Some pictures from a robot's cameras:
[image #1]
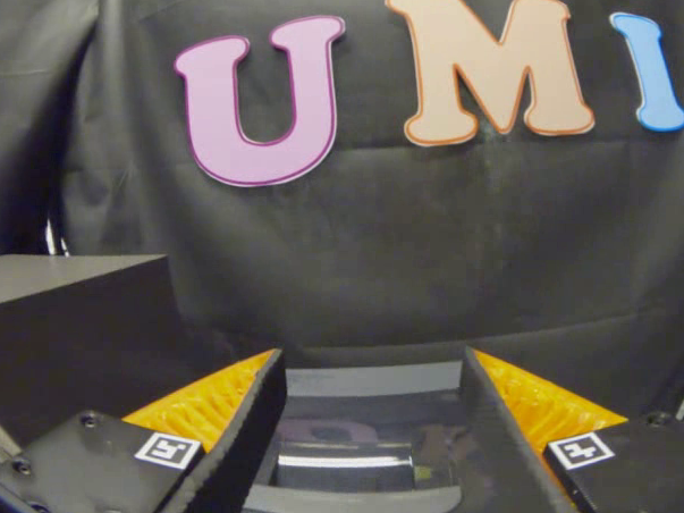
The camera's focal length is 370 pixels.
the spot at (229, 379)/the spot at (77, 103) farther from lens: the spot at (77, 103)
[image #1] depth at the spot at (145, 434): 7.5 cm
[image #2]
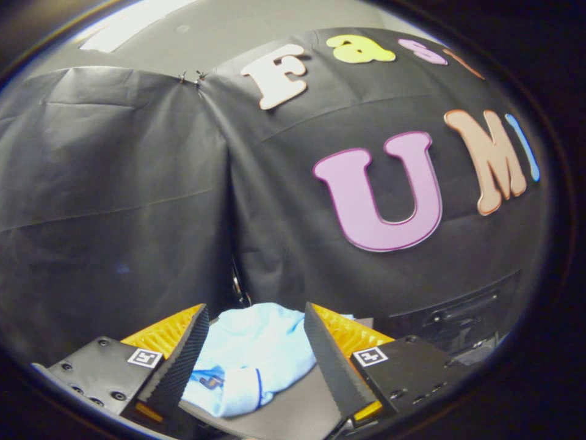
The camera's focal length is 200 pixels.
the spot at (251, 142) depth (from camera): 56.5 cm
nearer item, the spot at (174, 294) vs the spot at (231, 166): the spot at (174, 294)
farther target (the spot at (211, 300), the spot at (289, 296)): the spot at (289, 296)
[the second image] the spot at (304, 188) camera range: 53.4 cm
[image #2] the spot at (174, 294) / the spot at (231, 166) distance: 44.6 cm
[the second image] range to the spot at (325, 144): 47.8 cm
